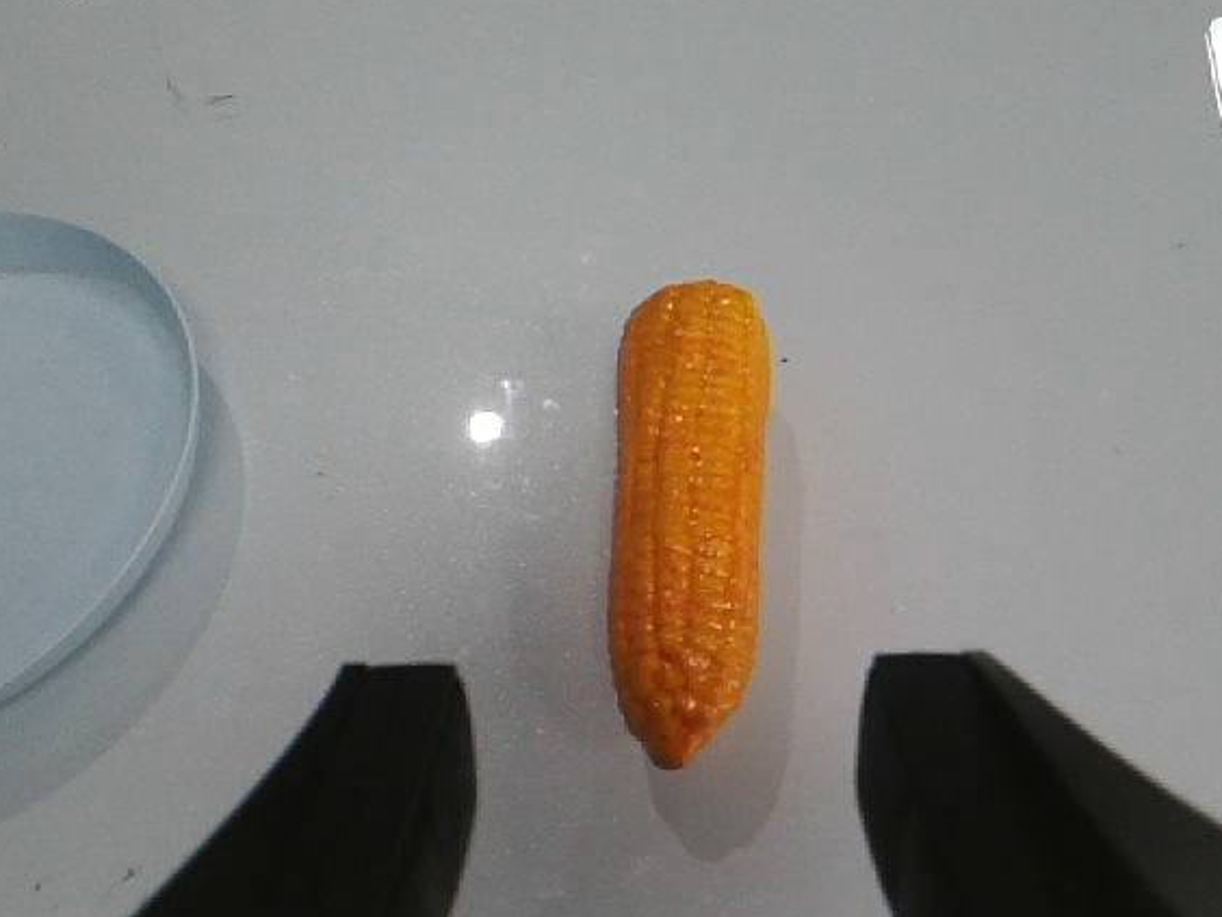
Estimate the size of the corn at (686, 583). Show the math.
Physical size ≈ 13.3 cm
Edges: (679, 769), (698, 281)
Size in pixels = sqrt((698 - 679)^2 + (769 - 281)^2) = 488 px
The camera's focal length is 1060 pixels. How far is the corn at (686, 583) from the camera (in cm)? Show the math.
Depth = focal length * physical size / size in pixels = 1060 * 13.3 / 488 = 28.9 cm
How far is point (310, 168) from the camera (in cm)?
39.2
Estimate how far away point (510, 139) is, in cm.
39.3
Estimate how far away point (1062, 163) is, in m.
0.372
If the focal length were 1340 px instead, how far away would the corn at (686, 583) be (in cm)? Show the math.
Depth = focal length * physical size / size in pixels = 1340 * 13.3 / 488 = 36.5 cm
